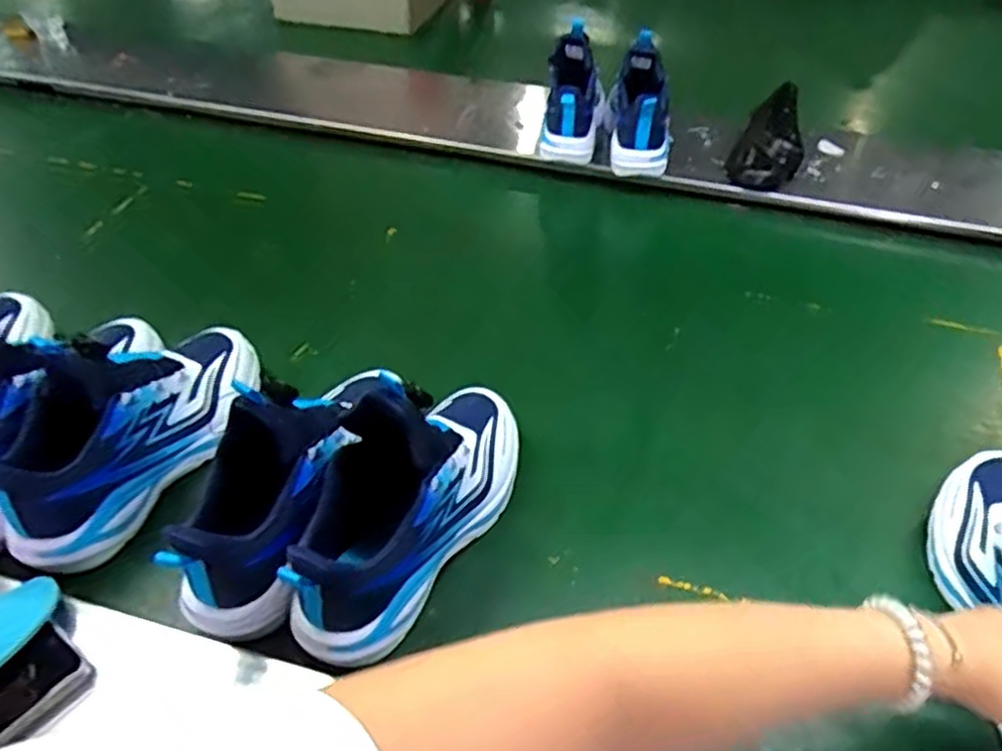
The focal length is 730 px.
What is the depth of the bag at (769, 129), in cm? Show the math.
Edges: (794, 83), (737, 186)
True span parallel to the image plane ≈ 16.7 cm
Span in pixels = √((794 - 737)² + (186 - 83)²) = 118 px
Depth = focal length × true span / span in pixels = 730 × 16.7 / 118 = 103.3 cm
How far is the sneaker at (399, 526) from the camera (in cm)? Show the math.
Edges: (462, 388), (342, 668)
True span parallel to the image plane ≈ 24.0 cm
Span in pixels = √((462 - 342)² + (668 - 388)²) = 305 px
Depth = focal length × true span / span in pixels = 730 × 24.0 / 305 = 57.4 cm
